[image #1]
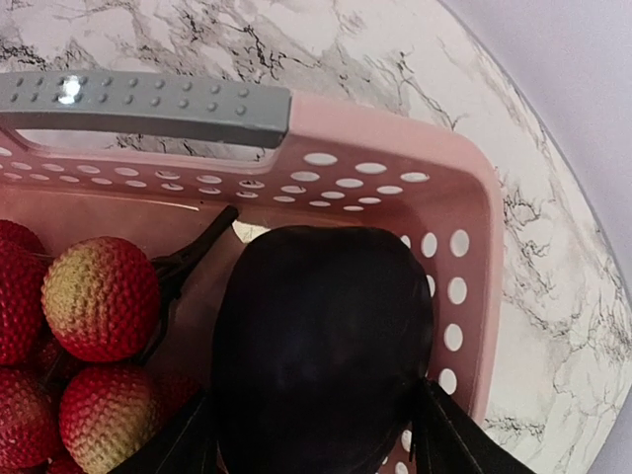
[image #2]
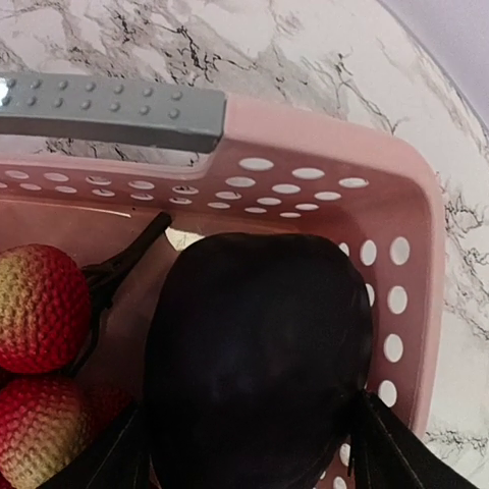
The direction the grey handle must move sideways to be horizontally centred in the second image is right.
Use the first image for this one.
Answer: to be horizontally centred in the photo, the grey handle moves right.
